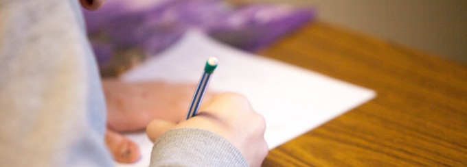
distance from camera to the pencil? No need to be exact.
58 cm

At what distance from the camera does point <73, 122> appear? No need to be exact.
48 cm

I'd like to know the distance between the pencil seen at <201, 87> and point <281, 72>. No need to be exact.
23 cm

